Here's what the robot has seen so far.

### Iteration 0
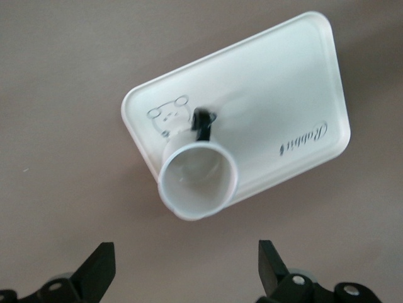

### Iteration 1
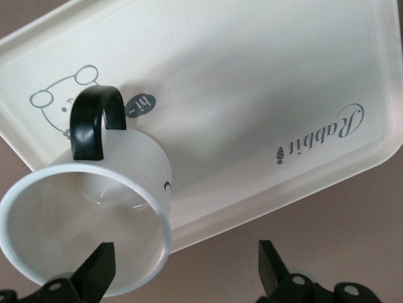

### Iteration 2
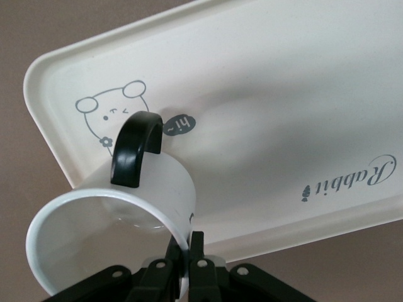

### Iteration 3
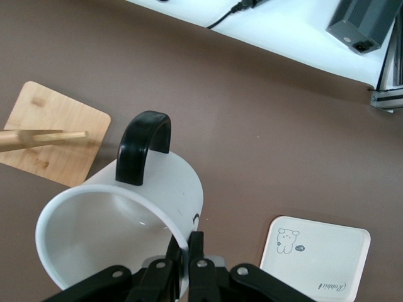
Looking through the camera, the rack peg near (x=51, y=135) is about 12.4 inches away.
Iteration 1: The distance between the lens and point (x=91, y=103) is 5.1 inches.
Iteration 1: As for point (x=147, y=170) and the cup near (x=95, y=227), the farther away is the cup near (x=95, y=227).
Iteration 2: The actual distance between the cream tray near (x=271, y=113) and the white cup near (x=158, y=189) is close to 4.4 inches.
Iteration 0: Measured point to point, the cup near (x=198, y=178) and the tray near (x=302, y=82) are 8.2 inches apart.
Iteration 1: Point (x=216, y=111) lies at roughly 8.0 inches from the camera.
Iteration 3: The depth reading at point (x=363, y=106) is 24.3 inches.
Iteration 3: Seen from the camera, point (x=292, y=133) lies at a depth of 22.8 inches.
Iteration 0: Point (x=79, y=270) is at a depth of 4.6 inches.
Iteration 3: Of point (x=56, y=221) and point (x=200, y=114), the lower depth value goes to point (x=56, y=221).
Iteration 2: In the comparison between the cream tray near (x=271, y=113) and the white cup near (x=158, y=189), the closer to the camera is the white cup.
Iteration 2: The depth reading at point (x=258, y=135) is 8.0 inches.
